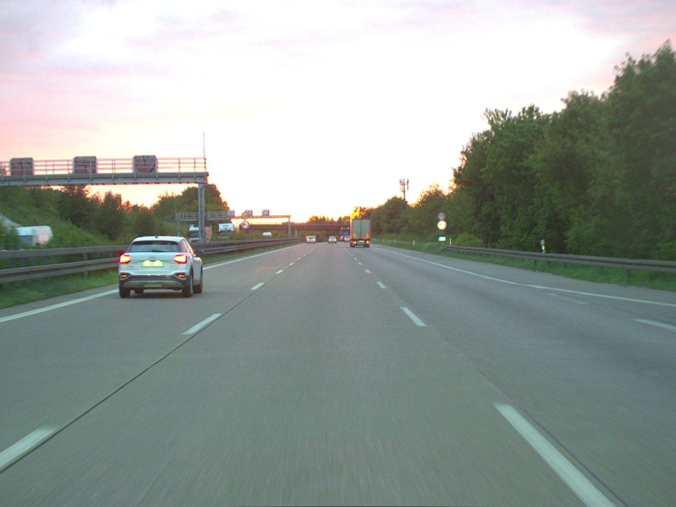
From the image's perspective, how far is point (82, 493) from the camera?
8699 mm

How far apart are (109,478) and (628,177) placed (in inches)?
2448

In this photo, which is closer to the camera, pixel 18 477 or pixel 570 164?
pixel 18 477

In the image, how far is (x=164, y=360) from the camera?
18.0 metres

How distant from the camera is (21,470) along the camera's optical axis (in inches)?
374

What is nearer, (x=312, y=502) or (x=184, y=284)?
(x=312, y=502)

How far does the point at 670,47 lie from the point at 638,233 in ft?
43.2

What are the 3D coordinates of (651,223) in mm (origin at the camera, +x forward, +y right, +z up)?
(62362, 13532, 1269)

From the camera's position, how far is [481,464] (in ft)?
31.9

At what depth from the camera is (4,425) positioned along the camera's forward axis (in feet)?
38.6

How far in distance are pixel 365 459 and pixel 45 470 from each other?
2162 millimetres

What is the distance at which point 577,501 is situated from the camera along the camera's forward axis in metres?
8.34

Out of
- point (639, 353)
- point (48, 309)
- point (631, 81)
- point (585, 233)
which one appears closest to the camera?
point (639, 353)

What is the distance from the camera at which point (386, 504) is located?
326 inches

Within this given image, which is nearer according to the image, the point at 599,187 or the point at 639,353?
the point at 639,353

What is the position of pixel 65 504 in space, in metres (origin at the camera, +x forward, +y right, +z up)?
(8.43, -1.58, -1.45)

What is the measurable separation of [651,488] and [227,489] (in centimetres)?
260

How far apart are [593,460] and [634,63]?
51049mm

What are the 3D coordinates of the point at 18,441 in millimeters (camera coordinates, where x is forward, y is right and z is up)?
(10811, -2378, -1390)

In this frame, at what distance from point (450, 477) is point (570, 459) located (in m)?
1.33

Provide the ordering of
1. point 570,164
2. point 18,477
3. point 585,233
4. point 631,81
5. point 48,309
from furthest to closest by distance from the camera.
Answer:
point 570,164 > point 585,233 > point 631,81 > point 48,309 > point 18,477

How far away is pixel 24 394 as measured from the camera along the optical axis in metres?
14.1

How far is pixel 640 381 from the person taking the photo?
15410 millimetres
